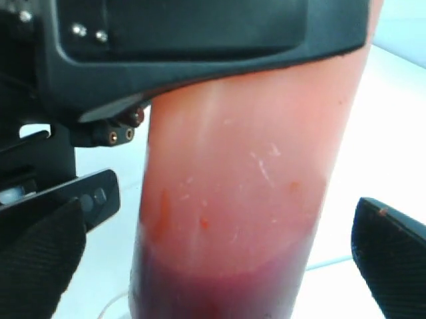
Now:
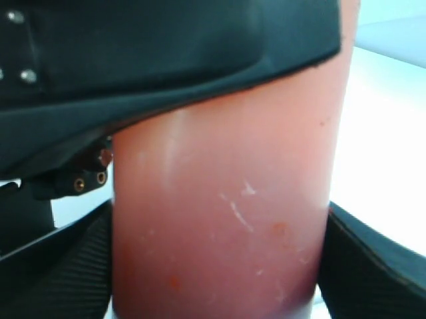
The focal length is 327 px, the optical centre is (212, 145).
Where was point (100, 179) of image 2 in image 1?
[128, 135]
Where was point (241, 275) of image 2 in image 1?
[255, 223]
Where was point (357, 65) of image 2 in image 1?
[367, 61]
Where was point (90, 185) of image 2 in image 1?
[120, 139]
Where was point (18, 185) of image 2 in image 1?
[49, 134]
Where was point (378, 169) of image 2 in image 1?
[373, 163]
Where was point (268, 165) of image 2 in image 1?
[291, 135]
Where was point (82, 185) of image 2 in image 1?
[115, 138]
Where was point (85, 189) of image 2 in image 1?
[117, 142]
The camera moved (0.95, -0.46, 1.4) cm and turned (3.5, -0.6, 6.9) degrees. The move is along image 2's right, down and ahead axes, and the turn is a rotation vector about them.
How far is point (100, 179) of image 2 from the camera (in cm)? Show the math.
Same point in image 1: (128, 135)
Lens distortion: small
With the camera's turn undone = (128, 135) rotated by (-3.5, 0.6, -6.9) degrees = (132, 165)
Disparity in x = 132 - 100 = 32 px
Pixels from centre = 132 - 212 = -80 px
Depth = (focal length * move right - pixels from centre * move ahead) / disparity = (327 * 0.95 - (-80) * 1.4) / 32 = (310.65 - (-112)) / 32 = 422.65 / 32 = 13.2 cm
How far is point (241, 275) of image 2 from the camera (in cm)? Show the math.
Same point in image 1: (255, 223)
Lens distortion: small
With the camera's turn undone = (255, 223) rotated by (-3.5, 0.6, -6.9) degrees = (270, 238)
Disparity in y = 238 - 275 = -37 px
Pixels from centre = 238 - 145 = 93 px
Depth = (focal length * move down - pixels from centre * move ahead) / disparity = (327 * (-0.46) - 93 * 1.4) / (-37) = (-150.42 - 130.2) / (-37) = -280.62 / (-37) = 7.6 cm
